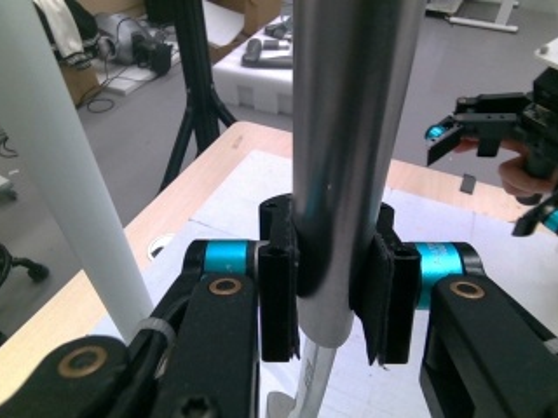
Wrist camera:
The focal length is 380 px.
I need the depth offset of the point at (81, 46) relative to the point at (313, 345), please.
[1] 1703 mm
[2] 894 mm
1
Is the distance from the camera to the shiny handle at (346, 147) smaller than the distance from the camera to the point at (513, 246)?
[1] No
[2] Yes
2
distance camera the point at (114, 178)
[1] 1626 mm
[2] 2580 mm
1
Judging from the image, how far is the point at (313, 345) from the shiny handle at (346, 147)?
[1] 164 mm
[2] 17 mm
[3] 36 mm
[4] 77 mm
4
Give the depth of the point at (161, 67) relative to the camera.
[1] 1520 mm
[2] 2273 mm
2
